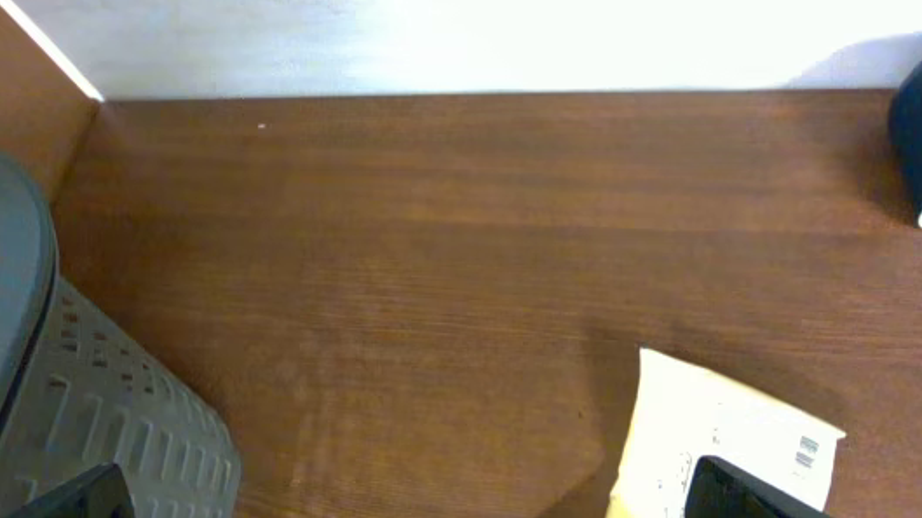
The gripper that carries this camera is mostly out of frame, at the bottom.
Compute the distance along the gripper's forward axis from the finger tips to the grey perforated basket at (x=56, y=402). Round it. 11 cm
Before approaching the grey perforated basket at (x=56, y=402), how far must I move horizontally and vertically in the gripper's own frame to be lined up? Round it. left by 14 cm, down by 6 cm
